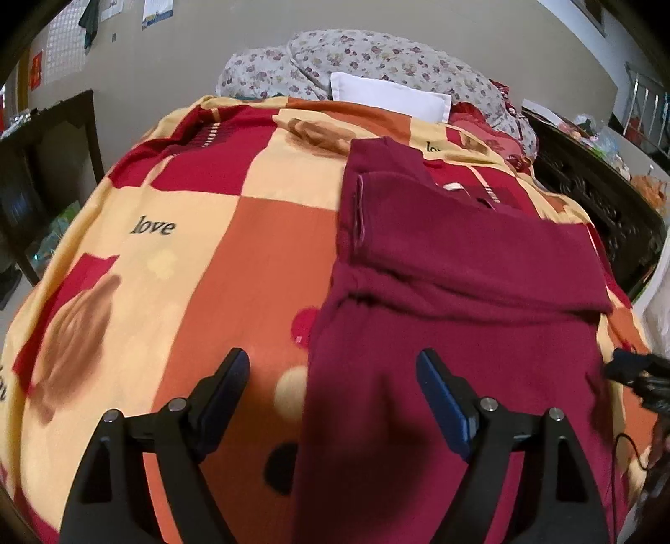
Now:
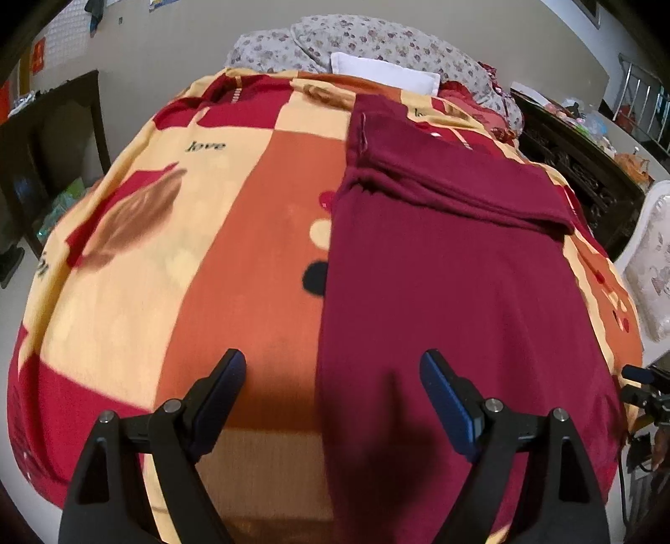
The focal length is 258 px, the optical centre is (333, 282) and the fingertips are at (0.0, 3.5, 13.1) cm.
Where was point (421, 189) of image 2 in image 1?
[438, 294]
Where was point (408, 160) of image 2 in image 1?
[421, 248]
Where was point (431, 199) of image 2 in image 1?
[452, 310]
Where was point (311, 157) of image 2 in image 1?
[286, 244]
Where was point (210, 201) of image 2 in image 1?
[145, 338]
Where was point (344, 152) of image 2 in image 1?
[334, 231]
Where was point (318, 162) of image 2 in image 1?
[296, 254]
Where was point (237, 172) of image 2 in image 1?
[181, 284]
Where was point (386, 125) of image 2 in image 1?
[392, 191]
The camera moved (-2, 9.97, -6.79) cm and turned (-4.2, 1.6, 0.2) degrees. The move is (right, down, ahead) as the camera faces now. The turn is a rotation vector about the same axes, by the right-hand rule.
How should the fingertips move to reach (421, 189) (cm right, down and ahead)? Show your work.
Match in image 1: (438, 294)
Lens distortion: too large to triangulate
Estimated depth ≈ 25.9 cm
Right of the camera ≈ 9.7 cm
Down from the camera ≈ -10.2 cm
From the fingertips = (right, down, depth) − fingertips = (9.7, -10.2, 25.9) − (0.0, 3.5, 13.1) = (9.7, -13.7, 12.8) cm
Between the fingers? no
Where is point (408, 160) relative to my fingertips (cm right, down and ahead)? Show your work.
Match in image 1: (421, 248)
Lens distortion: too large to triangulate
Estimated depth ≈ 26.5 cm
Right of the camera ≈ 8.6 cm
Down from the camera ≈ -14.0 cm
From the fingertips = (right, down, depth) − fingertips = (8.6, -14.0, 26.5) − (0.0, 3.5, 13.1) = (8.6, -17.5, 13.4) cm
Between the fingers? no
